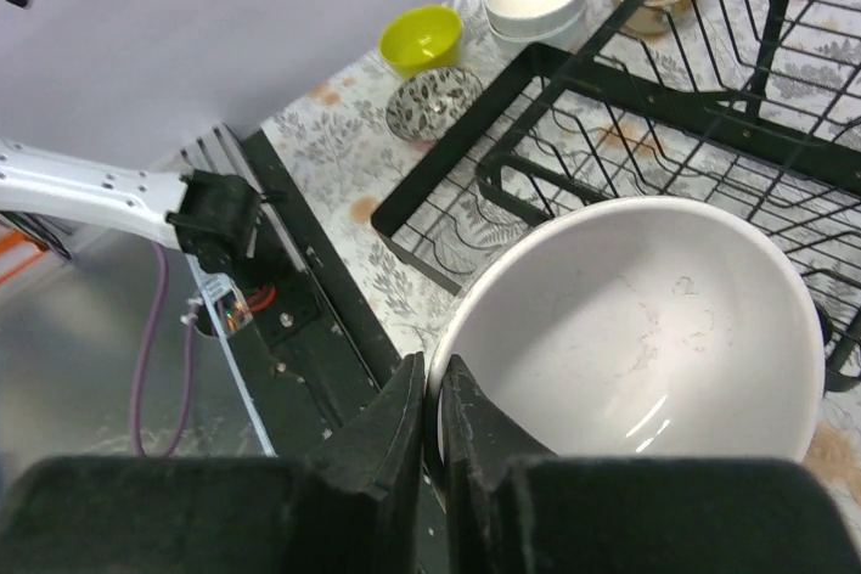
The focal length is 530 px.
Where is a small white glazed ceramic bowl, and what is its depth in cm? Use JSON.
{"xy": [566, 39], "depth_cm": 61.3}
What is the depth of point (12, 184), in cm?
46.2
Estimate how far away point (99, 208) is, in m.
0.488
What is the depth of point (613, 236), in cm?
14.7
